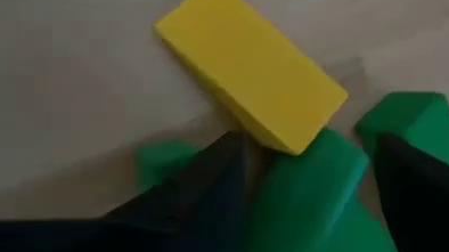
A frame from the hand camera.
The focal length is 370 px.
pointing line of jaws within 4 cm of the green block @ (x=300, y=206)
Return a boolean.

True

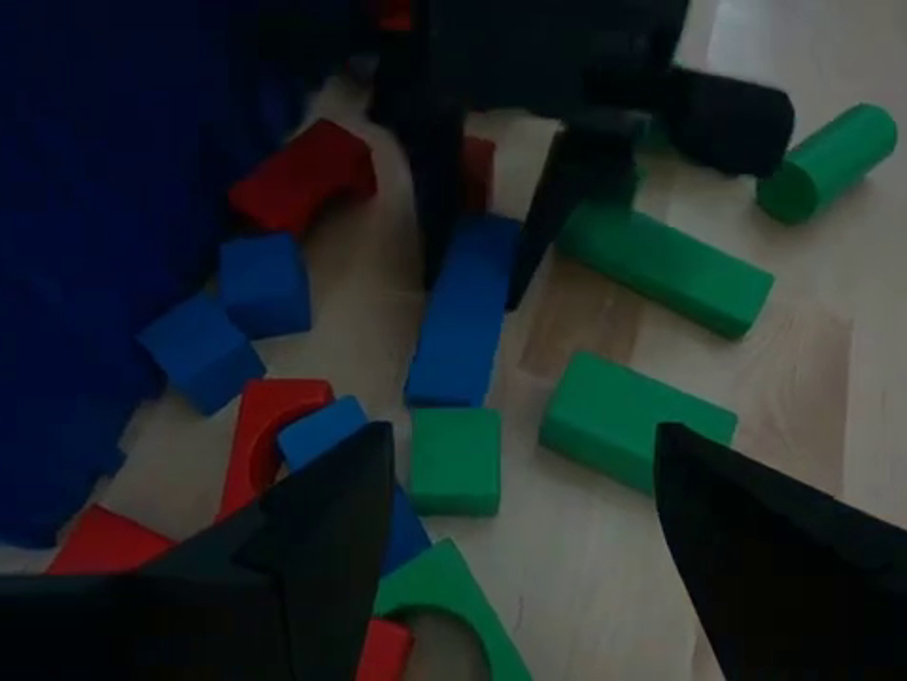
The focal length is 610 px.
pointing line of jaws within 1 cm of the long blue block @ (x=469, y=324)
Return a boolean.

False

